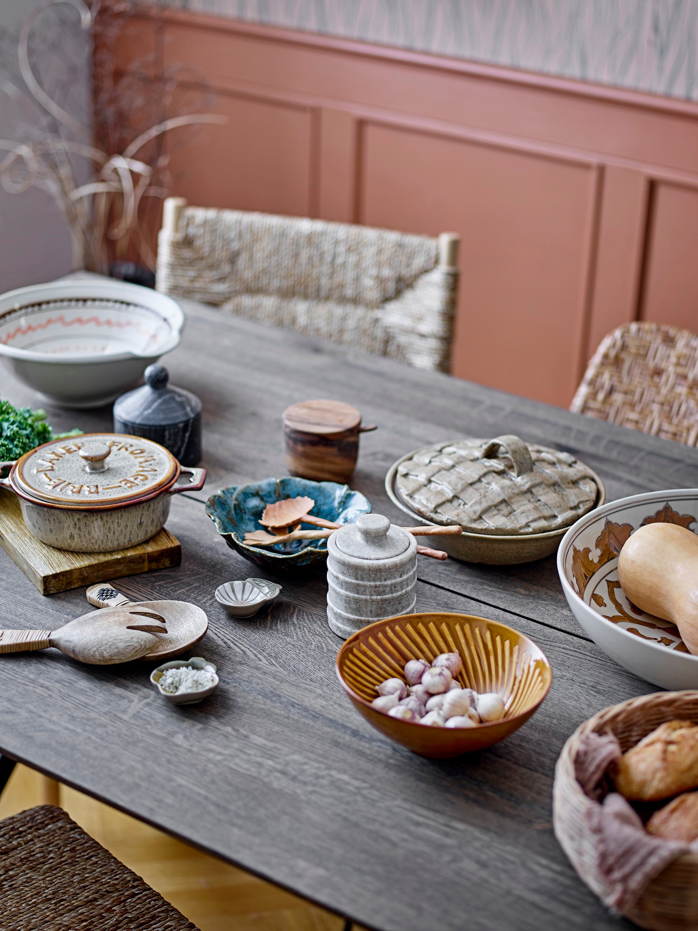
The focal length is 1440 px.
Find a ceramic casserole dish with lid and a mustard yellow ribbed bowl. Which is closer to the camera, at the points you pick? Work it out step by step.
Ceramic casserole dish with lid: at (495, 495), depth ≈ 156.6 cm
Mustard yellow ribbed bowl: at (479, 673), depth ≈ 135.2 cm
Depths: 135.2 < 156.6
Answer: mustard yellow ribbed bowl
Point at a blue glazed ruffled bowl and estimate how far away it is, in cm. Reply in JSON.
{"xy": [260, 494], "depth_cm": 161.1}
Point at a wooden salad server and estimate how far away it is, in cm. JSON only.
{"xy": [173, 615], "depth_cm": 145.4}
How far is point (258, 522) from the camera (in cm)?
159.7
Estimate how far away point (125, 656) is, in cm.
139.0
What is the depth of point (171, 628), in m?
1.44
